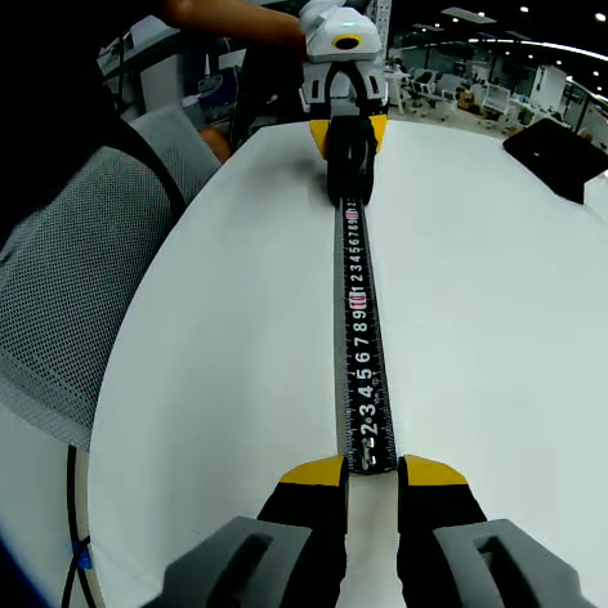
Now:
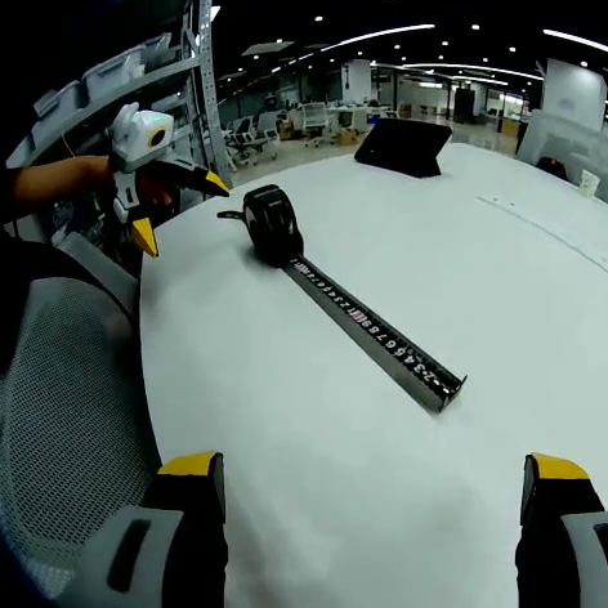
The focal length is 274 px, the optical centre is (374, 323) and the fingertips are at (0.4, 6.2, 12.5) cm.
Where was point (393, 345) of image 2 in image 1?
[364, 361]
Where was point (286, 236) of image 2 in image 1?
[354, 174]
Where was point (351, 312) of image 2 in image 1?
[354, 291]
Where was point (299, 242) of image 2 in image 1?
[367, 187]
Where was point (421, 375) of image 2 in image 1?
[361, 421]
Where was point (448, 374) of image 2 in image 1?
[391, 443]
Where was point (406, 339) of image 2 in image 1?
[382, 363]
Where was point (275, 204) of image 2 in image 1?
[353, 134]
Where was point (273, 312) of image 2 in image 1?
[290, 250]
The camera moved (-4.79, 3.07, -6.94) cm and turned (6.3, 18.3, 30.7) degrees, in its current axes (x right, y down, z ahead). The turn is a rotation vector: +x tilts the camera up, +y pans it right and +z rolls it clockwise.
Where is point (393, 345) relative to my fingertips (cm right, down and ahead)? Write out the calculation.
Same point in image 1: (364, 361)
Lens distortion: small
Without the rotation = (364, 361) rotated by (-6.3, -18.3, -30.7) degrees = (307, 418)
Disparity in x = 307 − 393 = -86 px
Pixels from centre = 307 − 374 = -67 px
Depth = (focal length × move right − pixels from centre × move ahead) ÷ disparity = (274 × (-4.79) − (-67) × (-6.94)) ÷ (-86) = (-1312.46 − 464.98) ÷ (-86) = -1777.44 ÷ (-86) = 20.7 cm
Right of the camera = (x − centre x) × depth ÷ focal length = (393 − 374) × 20.7 ÷ 274 = 1.4 cm
Down from the camera = (y − centre y) × depth ÷ focal length = (345 − 323) × 20.7 ÷ 274 = 1.7 cm
Offset = (right, down, depth) − fingertips = (1.4, 1.7, 20.7) − (0.4, 6.2, 12.5) = (1.0, -4.5, 8.2) cm
Between the fingers? no
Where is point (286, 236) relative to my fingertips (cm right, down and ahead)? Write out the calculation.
Same point in image 1: (354, 174)
Lens distortion: large, but it mostly cancels out here
Without the rotation = (354, 174) rotated by (-6.3, -18.3, -30.7) degrees = (194, 251)
Disparity in x = 194 − 286 = -92 px
Pixels from centre = 194 − 374 = -180 px
Depth = (focal length × move right − pixels from centre × move ahead) ÷ disparity = (274 × (-4.79) − (-180) × (-6.94)) ÷ (-92) = (-1312.46 − 1249.2) ÷ (-92) = -2561.66 ÷ (-92) = 27.8 cm
Right of the camera ≈ -9.6 cm
Down from the camera ≈ -9.5 cm
Offset = (right, down, depth) − fingertips = (-9.6, -9.5, 27.8) − (0.4, 6.2, 12.5) = (-10.0, -15.7, 15.3) cm
Between the fingers? no
